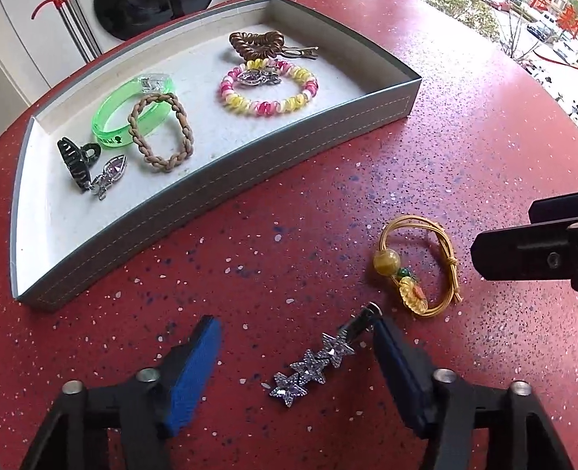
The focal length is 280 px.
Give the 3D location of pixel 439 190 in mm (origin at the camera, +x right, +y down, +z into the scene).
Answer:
(92, -29, 152)

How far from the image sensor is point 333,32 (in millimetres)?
187

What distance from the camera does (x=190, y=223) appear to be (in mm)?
148

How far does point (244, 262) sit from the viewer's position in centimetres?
13.8

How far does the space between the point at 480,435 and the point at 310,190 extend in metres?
0.172

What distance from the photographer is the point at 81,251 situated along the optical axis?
10.7 centimetres

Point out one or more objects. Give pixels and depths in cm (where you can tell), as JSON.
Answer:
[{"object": "silver star hair clip", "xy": [318, 363], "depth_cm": 11.5}, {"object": "grey tray", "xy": [222, 192], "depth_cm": 14.1}, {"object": "red table", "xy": [294, 232], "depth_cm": 14.4}, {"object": "yellow cord bracelet", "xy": [422, 271]}]

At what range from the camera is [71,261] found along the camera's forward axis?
107mm

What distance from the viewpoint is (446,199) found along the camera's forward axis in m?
0.149

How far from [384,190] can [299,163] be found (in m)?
0.052

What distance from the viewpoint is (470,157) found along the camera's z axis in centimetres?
16.3

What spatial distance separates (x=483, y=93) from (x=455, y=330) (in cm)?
23.0

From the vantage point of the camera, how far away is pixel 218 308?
13.0 cm

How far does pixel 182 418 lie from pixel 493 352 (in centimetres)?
15.2

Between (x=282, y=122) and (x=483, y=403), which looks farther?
(x=282, y=122)

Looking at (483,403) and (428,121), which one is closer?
(483,403)

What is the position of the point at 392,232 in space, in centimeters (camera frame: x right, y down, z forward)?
(5.5, -0.2, 14.2)
